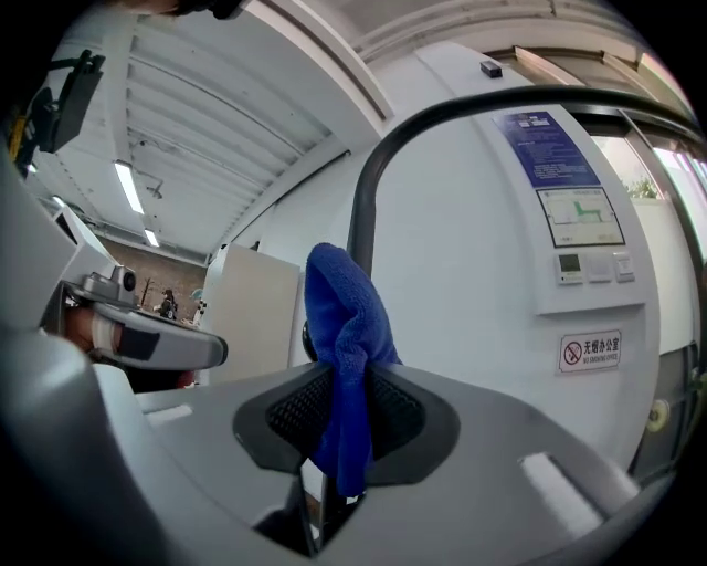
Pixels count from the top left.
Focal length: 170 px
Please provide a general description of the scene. The view shows an indoor room with white walls, a ribbed white ceiling and strip lights. A grey gripper is in the foreground with a piece of fabric between its jaws, and a curved black tube rises behind it. Notices and switches are mounted on the wall to the right, near a glazed area.
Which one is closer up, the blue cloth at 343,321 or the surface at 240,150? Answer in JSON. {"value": "blue cloth at 343,321"}
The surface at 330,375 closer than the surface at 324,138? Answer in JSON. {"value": true}
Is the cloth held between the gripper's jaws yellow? No, it is blue.
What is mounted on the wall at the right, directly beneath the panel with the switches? A no-smoking sign
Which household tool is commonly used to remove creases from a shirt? A clothes iron
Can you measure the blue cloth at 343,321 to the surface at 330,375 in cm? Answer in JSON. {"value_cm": 3.3}
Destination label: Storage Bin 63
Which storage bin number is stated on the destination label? The destination label states storage bin number 63.
